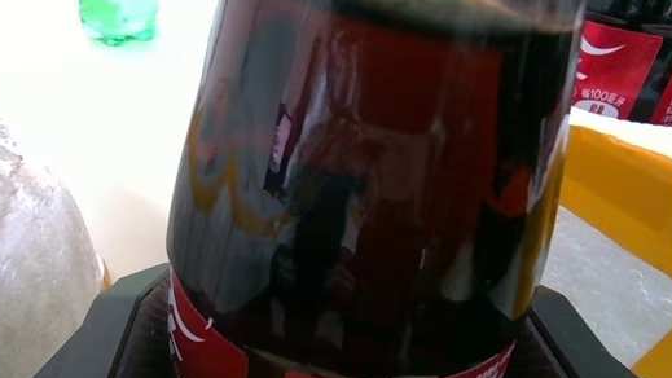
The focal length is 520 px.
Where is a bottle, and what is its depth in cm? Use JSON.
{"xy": [386, 295], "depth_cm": 5.5}
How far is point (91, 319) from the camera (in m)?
0.07
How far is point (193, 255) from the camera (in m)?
0.06
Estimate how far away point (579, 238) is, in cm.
11.2
